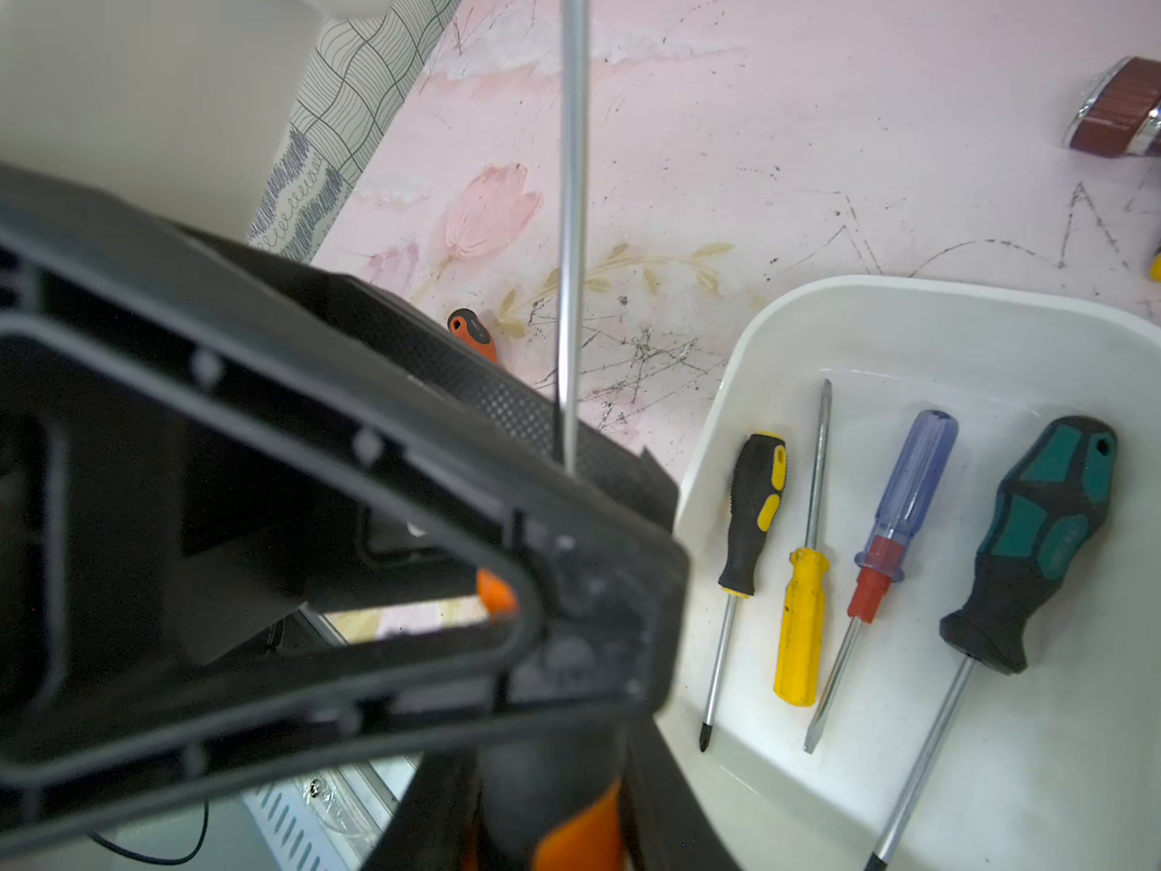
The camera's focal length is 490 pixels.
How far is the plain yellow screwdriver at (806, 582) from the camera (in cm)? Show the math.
Actual size ≈ 16.2 cm
Edges: (794, 704), (827, 381)
Apparent size = sqrt((827 - 794)^2 + (704 - 381)^2) = 325 px
Distance from the camera = focal length * actual size / apparent size = 490 * 16.2 / 325 = 24.4 cm
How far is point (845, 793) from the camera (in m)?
0.224
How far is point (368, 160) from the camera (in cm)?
62.9
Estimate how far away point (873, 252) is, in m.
0.303
